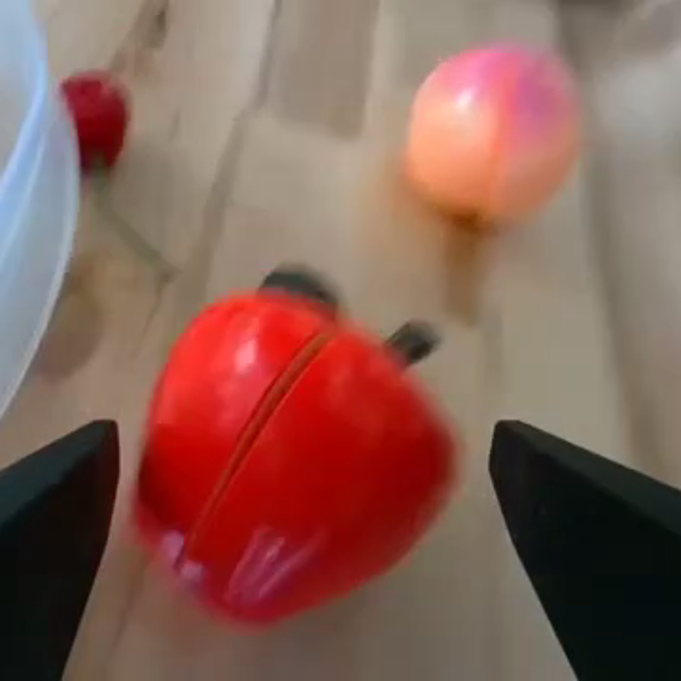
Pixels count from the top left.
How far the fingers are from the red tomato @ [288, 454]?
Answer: Approximately 27mm.
